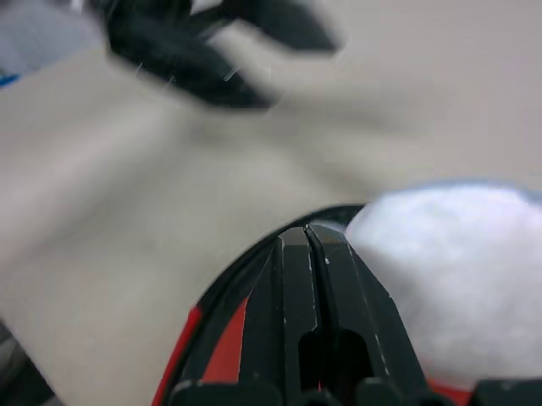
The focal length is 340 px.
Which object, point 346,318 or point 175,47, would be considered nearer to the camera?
point 346,318

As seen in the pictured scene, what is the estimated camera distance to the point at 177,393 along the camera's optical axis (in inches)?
1.93

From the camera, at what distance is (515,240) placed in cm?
9.2

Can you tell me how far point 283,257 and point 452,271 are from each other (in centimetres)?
5.2

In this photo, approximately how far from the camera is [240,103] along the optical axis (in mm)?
137

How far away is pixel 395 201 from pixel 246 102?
7.0 centimetres

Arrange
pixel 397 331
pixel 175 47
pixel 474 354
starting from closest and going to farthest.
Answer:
pixel 397 331, pixel 474 354, pixel 175 47

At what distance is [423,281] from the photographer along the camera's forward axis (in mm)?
93

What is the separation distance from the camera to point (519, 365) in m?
0.09

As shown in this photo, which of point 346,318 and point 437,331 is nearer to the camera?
point 346,318

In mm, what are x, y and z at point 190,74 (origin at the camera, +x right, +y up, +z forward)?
(-30, 51, 134)

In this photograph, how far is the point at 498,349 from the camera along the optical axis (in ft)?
0.28

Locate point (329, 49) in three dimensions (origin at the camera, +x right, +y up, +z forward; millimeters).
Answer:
(35, 84, 182)

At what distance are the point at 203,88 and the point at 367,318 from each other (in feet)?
0.36

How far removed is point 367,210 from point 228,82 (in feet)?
0.24

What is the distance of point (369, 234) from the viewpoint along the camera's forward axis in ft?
0.35

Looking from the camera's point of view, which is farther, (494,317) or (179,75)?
(179,75)

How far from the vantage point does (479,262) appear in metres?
0.09

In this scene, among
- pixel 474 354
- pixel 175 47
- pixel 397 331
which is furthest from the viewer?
pixel 175 47

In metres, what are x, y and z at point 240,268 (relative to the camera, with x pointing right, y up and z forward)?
(-0.013, -0.033, 0.166)

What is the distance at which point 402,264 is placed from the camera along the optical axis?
9.7 cm

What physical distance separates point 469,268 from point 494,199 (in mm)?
23
